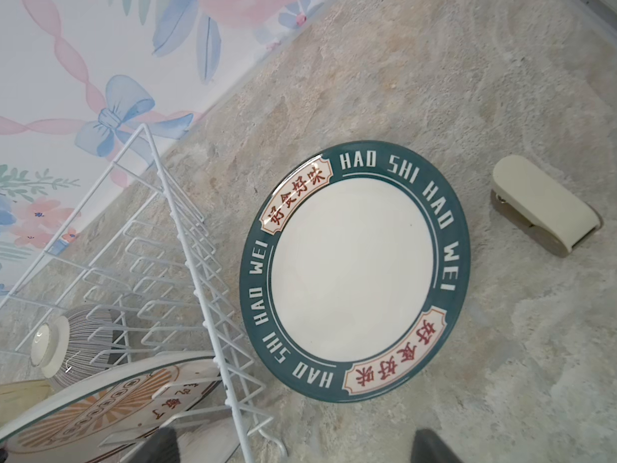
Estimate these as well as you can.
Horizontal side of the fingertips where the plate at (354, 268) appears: right
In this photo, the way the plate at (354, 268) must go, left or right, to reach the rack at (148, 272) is left.
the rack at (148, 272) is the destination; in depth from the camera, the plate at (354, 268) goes farther
